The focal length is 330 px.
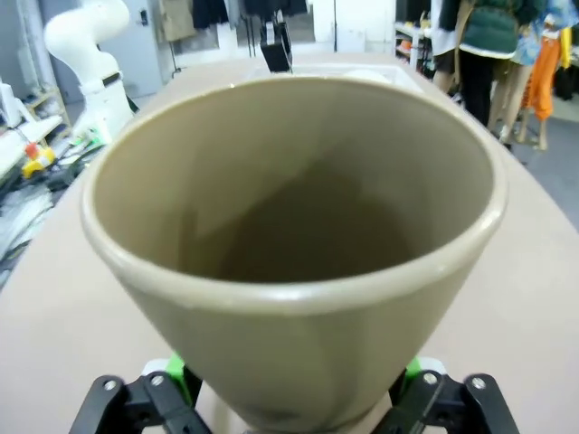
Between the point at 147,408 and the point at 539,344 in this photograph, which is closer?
the point at 147,408

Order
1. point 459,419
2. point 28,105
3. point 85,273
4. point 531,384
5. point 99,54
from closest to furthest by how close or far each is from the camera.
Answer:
point 459,419 → point 531,384 → point 85,273 → point 99,54 → point 28,105

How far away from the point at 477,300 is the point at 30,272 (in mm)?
401

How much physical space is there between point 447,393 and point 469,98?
76.09 inches

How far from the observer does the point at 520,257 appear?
9.28 inches

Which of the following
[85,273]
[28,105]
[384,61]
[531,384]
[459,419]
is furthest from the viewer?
[28,105]

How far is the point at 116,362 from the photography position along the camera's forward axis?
0.625ft

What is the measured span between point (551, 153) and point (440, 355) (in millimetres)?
2882

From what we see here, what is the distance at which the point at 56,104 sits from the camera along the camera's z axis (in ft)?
8.388

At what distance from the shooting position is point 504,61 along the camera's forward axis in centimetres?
145.2

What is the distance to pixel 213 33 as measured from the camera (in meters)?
3.406

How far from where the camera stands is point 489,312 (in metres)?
0.201

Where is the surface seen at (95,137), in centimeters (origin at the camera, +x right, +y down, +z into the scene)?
(-50.2, -23.6, 72.2)

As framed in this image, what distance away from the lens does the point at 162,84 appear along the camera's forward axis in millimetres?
3546

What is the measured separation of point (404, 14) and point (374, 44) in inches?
22.34

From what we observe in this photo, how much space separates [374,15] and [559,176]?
9.048ft

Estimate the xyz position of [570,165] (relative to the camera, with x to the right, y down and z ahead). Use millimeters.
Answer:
(2260, -522, 1925)

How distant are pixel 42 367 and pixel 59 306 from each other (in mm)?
59

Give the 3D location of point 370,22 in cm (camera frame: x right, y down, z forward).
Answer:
(95.2, -247.2, 330.1)

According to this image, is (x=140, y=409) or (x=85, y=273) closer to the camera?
(x=140, y=409)

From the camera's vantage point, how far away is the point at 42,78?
2800mm

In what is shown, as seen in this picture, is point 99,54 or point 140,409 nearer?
point 140,409

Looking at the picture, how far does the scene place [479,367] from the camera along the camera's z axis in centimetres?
17.2
